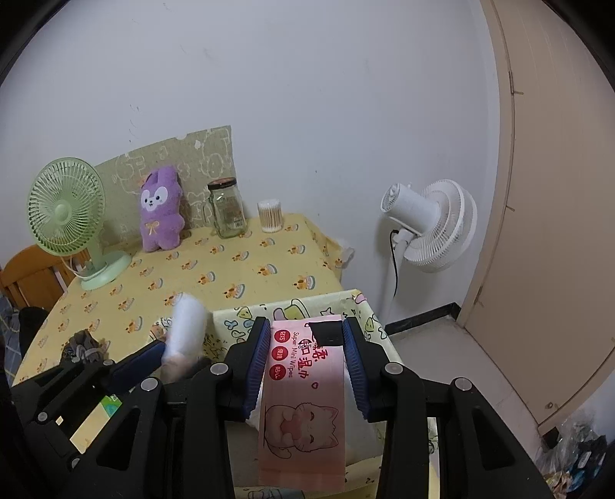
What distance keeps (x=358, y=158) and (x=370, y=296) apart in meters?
0.556

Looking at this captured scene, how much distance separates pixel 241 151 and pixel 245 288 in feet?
1.331

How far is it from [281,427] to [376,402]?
0.052 meters

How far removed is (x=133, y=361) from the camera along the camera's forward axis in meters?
0.106

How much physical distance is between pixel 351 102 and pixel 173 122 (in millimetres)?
507

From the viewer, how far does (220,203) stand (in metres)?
0.524

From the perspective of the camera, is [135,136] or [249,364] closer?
[249,364]

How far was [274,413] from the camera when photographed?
95 mm

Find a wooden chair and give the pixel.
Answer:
(27, 276)

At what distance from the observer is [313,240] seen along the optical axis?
0.524 m

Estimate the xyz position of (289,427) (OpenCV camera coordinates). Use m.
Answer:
(-0.008, 0.076, 0.092)

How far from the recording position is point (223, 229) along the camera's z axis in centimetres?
55.3

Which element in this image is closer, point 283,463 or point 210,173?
point 283,463

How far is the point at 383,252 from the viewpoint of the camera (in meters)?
0.855

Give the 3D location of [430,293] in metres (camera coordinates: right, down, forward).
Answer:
(0.615, 0.143, 1.052)

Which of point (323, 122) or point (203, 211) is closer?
point (323, 122)

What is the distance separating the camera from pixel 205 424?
52 mm

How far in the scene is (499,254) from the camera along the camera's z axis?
2.679 feet
